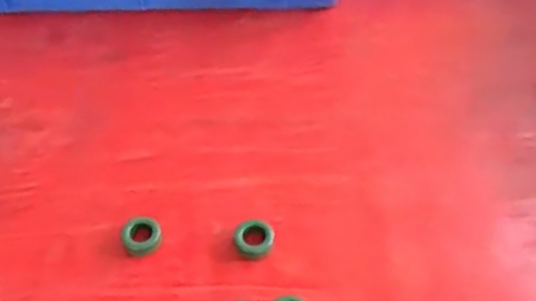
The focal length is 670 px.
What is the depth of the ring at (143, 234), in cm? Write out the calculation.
Edge pixels: (120, 236), (161, 236)
Real size ~ 3.3 cm
Size in the image = 161 - 120 = 41 px
Depth = focal length * real size / size in the image = 670 * 3.3 / 41 = 53.9 cm
